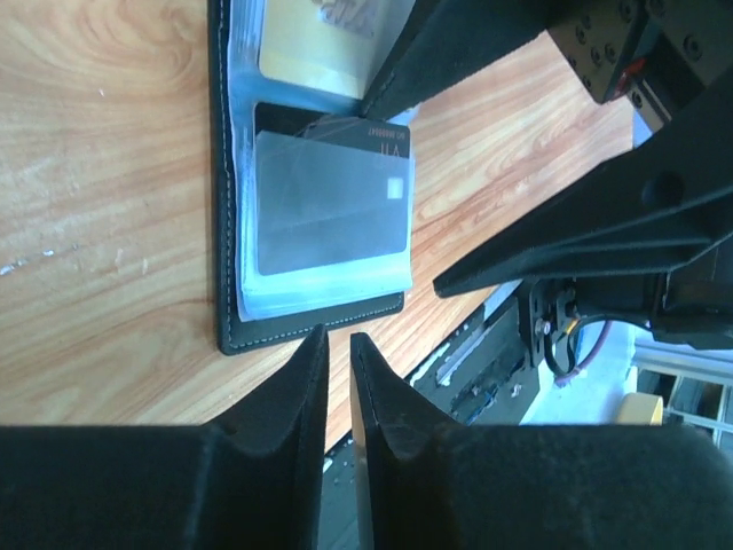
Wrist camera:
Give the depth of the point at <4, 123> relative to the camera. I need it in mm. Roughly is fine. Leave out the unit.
107
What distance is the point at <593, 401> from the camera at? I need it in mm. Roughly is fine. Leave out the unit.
569
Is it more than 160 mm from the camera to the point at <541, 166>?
yes
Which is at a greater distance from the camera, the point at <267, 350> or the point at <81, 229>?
point at <267, 350>
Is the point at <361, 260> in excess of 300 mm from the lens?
no
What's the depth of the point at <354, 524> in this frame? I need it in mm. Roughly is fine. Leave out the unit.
230
